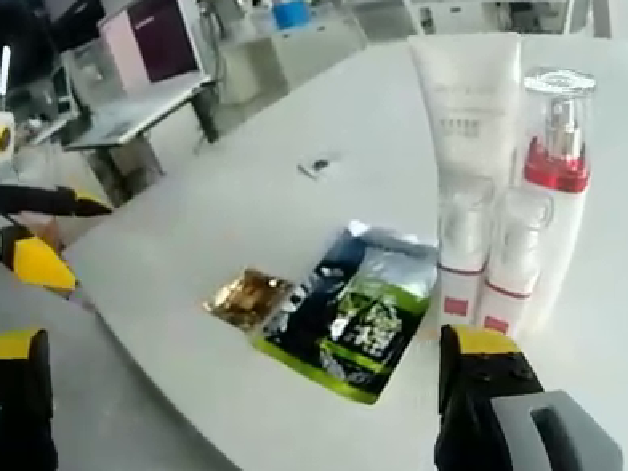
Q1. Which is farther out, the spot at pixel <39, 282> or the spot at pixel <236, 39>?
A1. the spot at pixel <236, 39>

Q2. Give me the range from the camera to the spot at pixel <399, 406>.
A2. approximately 0.197 m

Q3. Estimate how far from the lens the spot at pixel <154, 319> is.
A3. approximately 0.312 m

